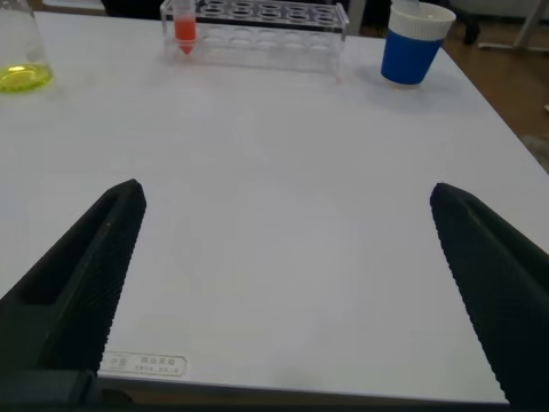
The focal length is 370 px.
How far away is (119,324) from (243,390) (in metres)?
0.088

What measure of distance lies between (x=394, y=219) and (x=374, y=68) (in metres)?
0.314

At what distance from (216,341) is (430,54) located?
0.440 metres

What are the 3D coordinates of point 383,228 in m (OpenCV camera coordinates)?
(0.091, 0.019, 0.314)

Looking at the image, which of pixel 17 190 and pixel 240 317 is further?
pixel 17 190

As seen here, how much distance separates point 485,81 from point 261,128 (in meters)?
2.436

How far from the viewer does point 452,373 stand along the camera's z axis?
0.748 ft

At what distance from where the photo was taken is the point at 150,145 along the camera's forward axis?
36.7 cm

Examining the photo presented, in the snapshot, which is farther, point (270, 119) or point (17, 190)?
point (270, 119)

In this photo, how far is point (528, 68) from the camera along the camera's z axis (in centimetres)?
255.4

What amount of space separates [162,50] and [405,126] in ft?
1.164

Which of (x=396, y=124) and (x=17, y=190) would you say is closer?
(x=17, y=190)

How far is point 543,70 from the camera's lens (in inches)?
100.71

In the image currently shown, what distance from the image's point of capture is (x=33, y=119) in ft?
1.253

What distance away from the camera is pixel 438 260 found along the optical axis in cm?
29.3

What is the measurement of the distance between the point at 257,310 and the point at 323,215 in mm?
107

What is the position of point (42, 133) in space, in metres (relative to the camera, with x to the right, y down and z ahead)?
(-0.235, -0.074, 0.367)

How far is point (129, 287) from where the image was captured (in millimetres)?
249

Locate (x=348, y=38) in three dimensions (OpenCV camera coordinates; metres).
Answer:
(0.123, -0.280, 0.626)

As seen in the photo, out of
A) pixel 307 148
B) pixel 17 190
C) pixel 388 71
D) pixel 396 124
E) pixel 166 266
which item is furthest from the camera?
pixel 388 71

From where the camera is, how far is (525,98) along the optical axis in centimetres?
220.8

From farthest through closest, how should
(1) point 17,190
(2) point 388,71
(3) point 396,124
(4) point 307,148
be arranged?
(2) point 388,71
(3) point 396,124
(4) point 307,148
(1) point 17,190

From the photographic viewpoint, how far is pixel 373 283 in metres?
0.272
